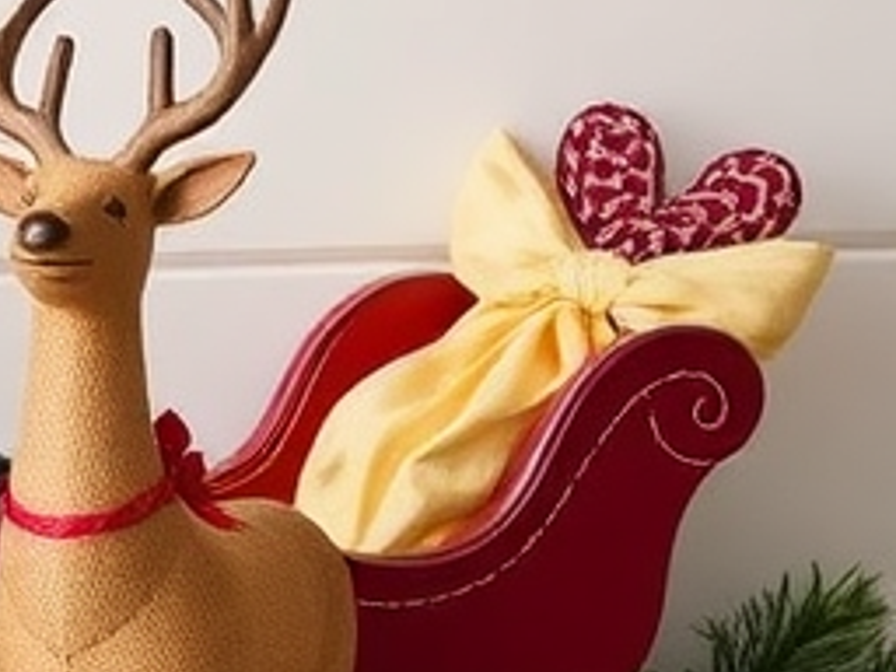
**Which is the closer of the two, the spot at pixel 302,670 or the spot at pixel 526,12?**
the spot at pixel 302,670

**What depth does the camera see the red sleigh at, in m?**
1.37m

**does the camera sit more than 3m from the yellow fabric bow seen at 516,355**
no

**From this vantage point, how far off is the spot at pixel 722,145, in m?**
1.53m

